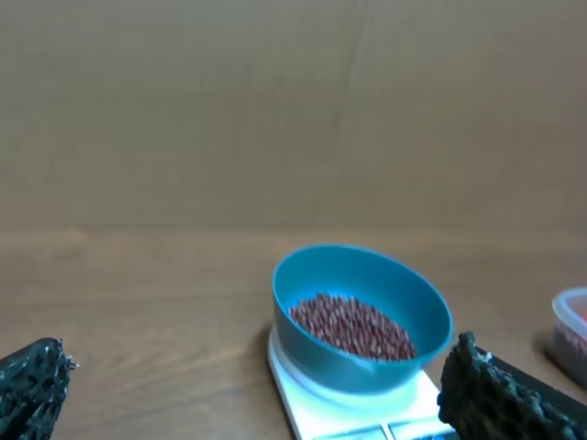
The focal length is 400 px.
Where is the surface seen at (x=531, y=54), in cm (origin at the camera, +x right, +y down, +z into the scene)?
(37.6, -26.3, 65.7)

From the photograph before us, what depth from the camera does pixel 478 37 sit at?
0.615 metres

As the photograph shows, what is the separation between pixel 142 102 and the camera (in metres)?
0.513

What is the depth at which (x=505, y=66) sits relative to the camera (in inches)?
25.77

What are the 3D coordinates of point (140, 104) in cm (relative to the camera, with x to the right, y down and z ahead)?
(-20.4, -15.4, 51.4)

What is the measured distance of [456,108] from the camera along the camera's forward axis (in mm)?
665

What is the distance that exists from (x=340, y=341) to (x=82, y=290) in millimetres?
308

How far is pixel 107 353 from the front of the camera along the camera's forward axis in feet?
1.262

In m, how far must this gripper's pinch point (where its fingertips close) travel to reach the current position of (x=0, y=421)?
0.053

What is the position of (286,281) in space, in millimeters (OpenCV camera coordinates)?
(-8, 64, 413)

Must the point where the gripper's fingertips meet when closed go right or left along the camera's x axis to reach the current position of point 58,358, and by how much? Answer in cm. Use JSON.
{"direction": "left", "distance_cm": 4.7}

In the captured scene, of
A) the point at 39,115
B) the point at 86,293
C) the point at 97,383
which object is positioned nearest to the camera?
the point at 97,383

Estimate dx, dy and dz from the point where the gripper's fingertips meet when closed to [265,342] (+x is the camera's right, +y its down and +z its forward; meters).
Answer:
(-0.023, 0.103, 0.348)

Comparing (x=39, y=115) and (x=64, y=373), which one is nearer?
(x=64, y=373)

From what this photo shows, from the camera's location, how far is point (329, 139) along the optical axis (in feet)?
2.045

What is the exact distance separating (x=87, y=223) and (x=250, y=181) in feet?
0.829

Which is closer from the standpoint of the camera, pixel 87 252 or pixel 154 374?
pixel 154 374

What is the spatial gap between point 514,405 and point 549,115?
2.626 ft

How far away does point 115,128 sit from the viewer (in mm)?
519

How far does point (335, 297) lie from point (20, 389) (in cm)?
39.9

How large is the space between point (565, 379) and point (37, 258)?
0.663 m

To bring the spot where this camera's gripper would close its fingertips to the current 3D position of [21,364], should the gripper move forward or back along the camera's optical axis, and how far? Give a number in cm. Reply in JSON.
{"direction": "back", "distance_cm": 2.0}

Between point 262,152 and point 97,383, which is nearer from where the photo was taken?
point 97,383

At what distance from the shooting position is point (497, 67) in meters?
0.650

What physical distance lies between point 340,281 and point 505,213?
52.0cm

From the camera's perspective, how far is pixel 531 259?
2.441 ft

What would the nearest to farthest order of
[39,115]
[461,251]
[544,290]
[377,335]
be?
[377,335]
[39,115]
[544,290]
[461,251]
